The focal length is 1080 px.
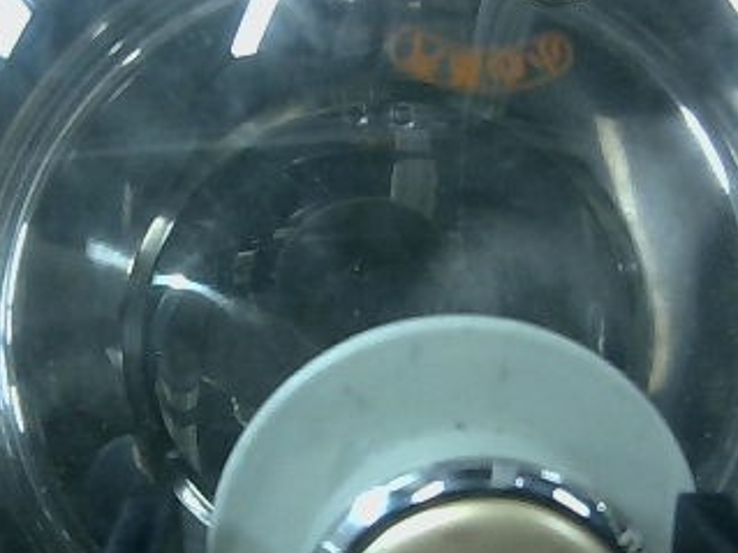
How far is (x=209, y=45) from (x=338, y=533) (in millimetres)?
136

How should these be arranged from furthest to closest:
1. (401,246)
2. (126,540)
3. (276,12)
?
(401,246) > (276,12) > (126,540)

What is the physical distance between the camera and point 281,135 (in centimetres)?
26.1

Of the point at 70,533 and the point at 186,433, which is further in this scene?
the point at 186,433

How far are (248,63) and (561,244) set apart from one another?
3.56 inches

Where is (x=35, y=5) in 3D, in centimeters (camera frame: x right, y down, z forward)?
(-5.6, -4.5, 18.1)

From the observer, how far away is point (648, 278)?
26.6 centimetres

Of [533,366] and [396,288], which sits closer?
[533,366]

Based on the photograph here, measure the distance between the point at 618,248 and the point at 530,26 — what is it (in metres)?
0.06

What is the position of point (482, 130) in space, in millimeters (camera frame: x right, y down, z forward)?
(27, -35, 263)

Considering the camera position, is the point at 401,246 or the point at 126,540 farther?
the point at 401,246

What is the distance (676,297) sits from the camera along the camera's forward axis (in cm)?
26.1

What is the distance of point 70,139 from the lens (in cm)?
22.9

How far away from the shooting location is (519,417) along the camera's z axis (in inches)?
5.42

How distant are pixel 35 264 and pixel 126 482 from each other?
0.203 feet

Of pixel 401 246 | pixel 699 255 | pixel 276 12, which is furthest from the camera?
pixel 401 246

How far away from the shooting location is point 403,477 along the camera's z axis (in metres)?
0.12

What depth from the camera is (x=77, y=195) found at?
24.3 cm

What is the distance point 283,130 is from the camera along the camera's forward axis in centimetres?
26.0

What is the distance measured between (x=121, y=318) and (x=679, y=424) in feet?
0.45

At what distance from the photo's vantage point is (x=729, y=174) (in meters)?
0.24

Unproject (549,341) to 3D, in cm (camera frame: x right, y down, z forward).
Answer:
(2.4, 0.9, 14.3)

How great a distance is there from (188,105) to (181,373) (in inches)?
2.78
